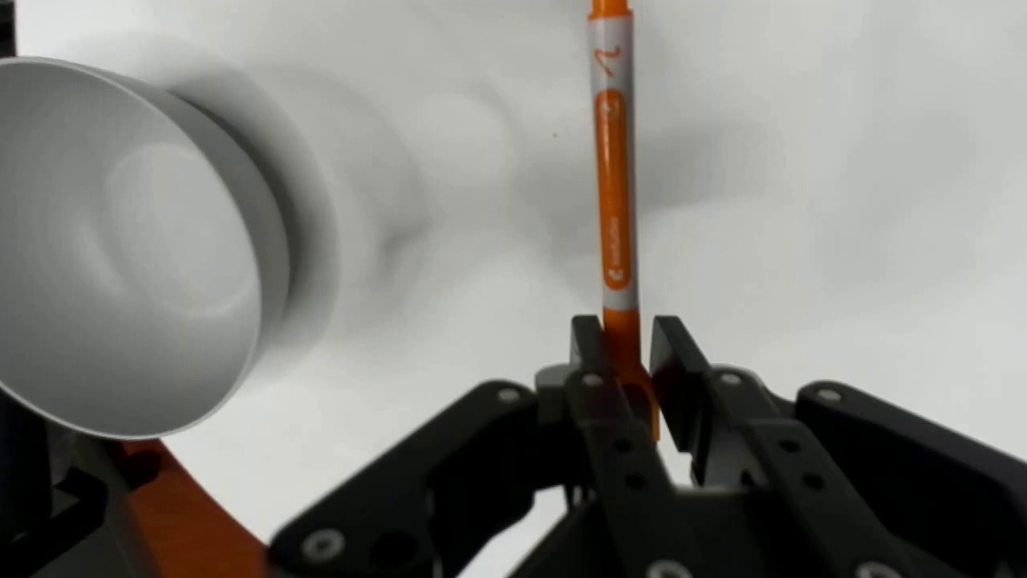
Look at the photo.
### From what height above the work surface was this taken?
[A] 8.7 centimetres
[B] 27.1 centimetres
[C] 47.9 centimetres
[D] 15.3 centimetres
B

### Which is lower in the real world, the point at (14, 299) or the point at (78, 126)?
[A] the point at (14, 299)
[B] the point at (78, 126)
B

